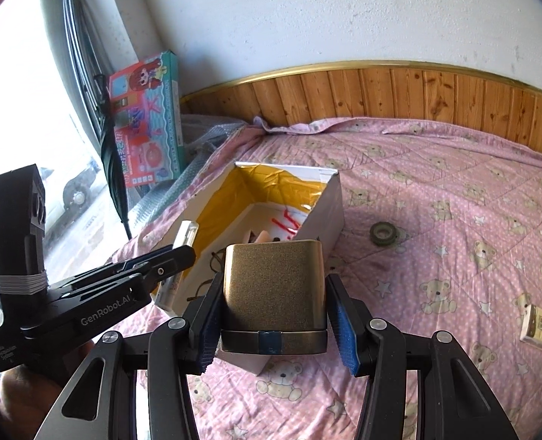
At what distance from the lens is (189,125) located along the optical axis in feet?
2.551

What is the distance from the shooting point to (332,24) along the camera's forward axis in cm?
44.7

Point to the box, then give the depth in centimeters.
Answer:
[327,209], 33.1 centimeters

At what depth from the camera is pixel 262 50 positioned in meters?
0.599

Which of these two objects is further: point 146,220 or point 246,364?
point 146,220

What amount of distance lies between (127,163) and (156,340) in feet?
2.910

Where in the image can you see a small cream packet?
[539, 326]

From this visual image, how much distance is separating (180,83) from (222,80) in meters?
0.240

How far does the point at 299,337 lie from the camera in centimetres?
8.9

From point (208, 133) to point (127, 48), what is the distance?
0.560 metres

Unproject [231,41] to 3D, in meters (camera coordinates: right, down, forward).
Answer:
(-0.138, -0.602, 0.610)

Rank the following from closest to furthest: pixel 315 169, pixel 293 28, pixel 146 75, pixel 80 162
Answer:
pixel 315 169 → pixel 293 28 → pixel 146 75 → pixel 80 162

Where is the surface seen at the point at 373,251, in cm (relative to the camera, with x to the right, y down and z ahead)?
(16.9, 5.4, 35.9)

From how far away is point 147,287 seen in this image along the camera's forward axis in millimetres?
119

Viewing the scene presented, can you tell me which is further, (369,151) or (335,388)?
(369,151)

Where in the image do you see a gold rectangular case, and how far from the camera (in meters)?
(274,292), 0.098 meters

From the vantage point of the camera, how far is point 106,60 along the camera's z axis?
685 mm

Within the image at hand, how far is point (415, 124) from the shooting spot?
1.699 ft

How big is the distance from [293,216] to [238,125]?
447mm

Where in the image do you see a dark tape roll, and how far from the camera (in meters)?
(383, 234), 0.371 meters

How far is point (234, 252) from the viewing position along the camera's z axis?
10.9 centimetres
